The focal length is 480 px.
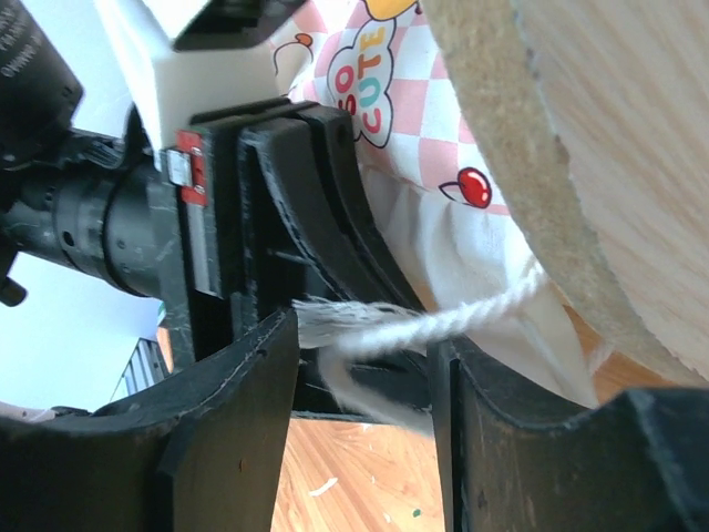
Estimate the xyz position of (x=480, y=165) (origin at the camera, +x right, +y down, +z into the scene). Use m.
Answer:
(0.035, -0.028, 0.131)

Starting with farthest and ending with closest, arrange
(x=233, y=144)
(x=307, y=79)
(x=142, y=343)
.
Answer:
1. (x=142, y=343)
2. (x=307, y=79)
3. (x=233, y=144)

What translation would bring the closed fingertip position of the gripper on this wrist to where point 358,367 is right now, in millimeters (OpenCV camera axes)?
(-1, 17, 12)

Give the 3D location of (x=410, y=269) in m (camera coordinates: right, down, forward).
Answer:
(0.019, 0.001, 0.160)

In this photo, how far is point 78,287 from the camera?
2.611ft

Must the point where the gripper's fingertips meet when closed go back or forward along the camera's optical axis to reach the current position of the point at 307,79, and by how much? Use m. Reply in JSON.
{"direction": "forward", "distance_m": 0.047}

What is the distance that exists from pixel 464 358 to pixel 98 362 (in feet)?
2.92

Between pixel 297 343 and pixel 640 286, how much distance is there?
0.333 ft

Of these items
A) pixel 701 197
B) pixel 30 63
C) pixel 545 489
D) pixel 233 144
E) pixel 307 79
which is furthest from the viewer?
pixel 307 79

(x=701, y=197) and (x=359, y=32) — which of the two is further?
(x=359, y=32)

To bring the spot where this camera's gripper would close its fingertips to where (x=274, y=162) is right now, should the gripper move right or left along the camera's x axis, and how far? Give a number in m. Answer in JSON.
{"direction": "left", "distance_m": 0.024}

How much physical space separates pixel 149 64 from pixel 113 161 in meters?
0.06

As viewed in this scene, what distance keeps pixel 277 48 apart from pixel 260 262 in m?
0.14

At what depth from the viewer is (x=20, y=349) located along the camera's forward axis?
78.2 cm

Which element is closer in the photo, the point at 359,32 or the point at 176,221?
the point at 176,221

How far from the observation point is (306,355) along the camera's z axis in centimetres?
16.4

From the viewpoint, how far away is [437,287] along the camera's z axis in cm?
14.9

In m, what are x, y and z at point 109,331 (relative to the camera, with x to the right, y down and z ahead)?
(-0.420, 0.113, 0.837)

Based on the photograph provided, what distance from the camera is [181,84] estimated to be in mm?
126

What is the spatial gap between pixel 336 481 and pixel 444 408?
0.901 ft

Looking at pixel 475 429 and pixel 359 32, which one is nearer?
pixel 475 429

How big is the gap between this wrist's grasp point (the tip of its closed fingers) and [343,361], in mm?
19

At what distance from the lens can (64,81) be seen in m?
0.16

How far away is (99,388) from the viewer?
855 mm

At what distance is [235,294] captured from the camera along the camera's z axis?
0.15 meters

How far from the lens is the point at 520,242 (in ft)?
0.42

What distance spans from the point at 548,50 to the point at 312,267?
101 mm
